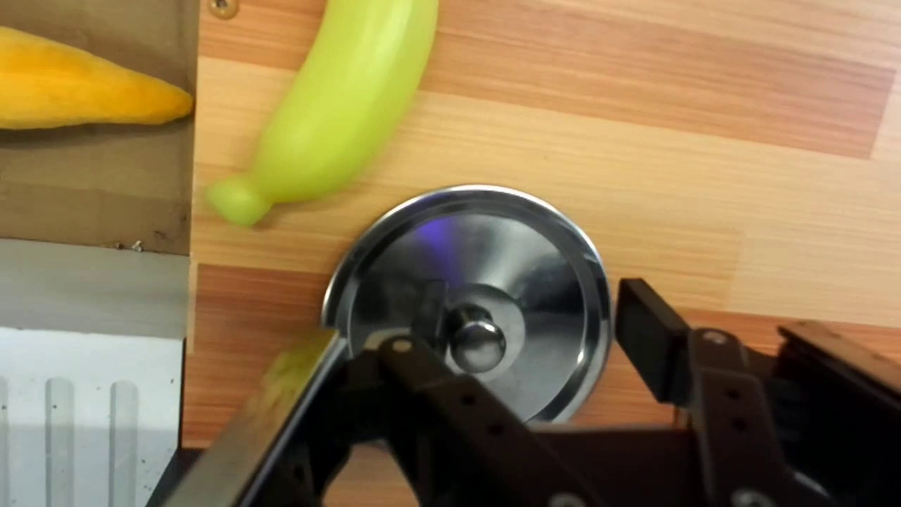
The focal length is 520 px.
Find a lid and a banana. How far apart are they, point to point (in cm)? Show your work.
Lid: pixel (480, 240), depth ≈ 17.3 cm
Banana: pixel (345, 103), depth ≈ 13.9 cm
Difference in the image plane ≈ 5.2 cm
Depth difference = 17.3 - 13.9 = 3.4 cm
Distance = √(difference in the image plane² + depth difference²) = √(5.2² + 3.4²) = 6.2 cm
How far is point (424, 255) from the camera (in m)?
0.17
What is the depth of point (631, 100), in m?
0.18
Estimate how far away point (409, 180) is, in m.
0.17
